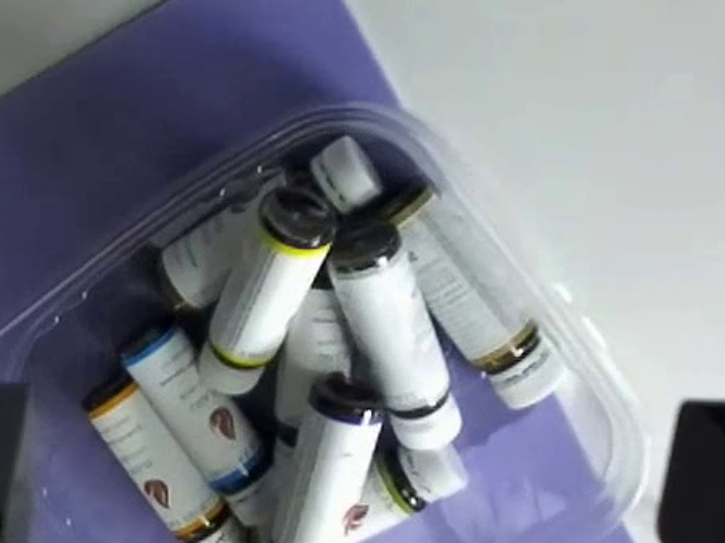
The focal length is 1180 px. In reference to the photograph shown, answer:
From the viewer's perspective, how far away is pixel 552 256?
0.39m

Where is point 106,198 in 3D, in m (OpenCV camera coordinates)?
(-0.088, -0.025, 0.400)

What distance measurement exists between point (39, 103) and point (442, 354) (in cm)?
16.0

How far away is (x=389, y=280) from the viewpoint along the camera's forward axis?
35.7 centimetres

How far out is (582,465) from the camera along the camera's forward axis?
413 mm

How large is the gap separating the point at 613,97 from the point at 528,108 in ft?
0.08

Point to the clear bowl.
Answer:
(585, 334)

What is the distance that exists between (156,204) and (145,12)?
0.06m

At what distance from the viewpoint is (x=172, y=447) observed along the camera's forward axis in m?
0.40

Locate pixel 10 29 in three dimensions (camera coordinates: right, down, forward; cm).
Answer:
(-11.9, -8.2, 38.7)

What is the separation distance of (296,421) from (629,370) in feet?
0.35

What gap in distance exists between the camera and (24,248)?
1.338 feet

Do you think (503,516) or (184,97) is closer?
(184,97)

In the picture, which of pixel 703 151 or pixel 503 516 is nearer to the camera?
pixel 703 151

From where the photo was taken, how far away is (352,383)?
382 millimetres

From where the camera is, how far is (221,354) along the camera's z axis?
14.91 inches

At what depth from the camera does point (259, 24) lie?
1.242 feet

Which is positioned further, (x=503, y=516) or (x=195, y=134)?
(x=503, y=516)
